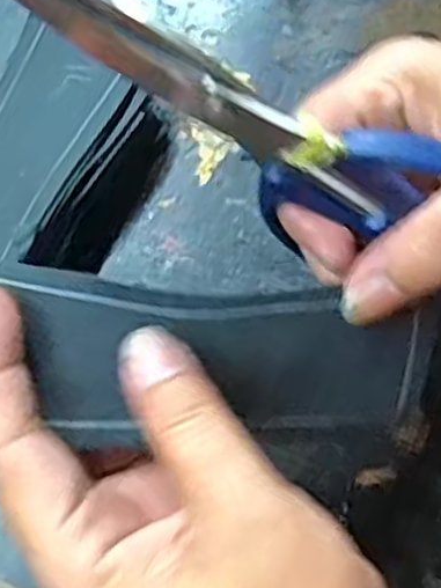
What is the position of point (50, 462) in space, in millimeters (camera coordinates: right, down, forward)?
(-45, 44, 239)

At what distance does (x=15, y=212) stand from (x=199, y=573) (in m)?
0.16

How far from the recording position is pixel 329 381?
0.27 m

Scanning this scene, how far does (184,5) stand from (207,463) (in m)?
0.23

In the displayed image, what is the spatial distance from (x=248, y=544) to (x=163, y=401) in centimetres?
4.3

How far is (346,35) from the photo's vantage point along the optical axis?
14.49 inches

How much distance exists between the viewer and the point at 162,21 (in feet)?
1.24

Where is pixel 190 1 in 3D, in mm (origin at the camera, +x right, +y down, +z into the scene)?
(-14, -134, 378)

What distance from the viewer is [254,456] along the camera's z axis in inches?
9.11

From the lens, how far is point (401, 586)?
326mm

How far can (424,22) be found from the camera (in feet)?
1.20

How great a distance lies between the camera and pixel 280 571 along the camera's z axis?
218mm

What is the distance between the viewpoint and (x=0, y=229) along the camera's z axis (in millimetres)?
322

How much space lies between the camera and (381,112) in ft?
0.82

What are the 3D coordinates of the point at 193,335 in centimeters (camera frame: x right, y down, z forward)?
(-0.8, 1.2, 25.9)
